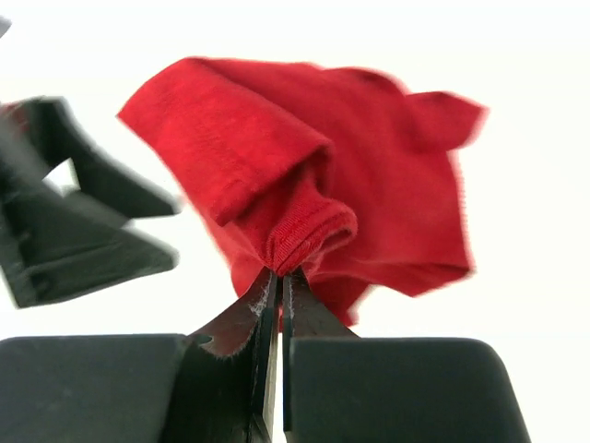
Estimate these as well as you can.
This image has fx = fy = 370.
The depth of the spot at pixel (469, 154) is 28.3 cm.
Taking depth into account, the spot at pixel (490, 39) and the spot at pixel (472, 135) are 7.6 cm apart.
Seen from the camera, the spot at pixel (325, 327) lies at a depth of 8.2 cm.
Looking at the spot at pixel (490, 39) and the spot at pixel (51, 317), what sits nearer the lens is the spot at pixel (490, 39).
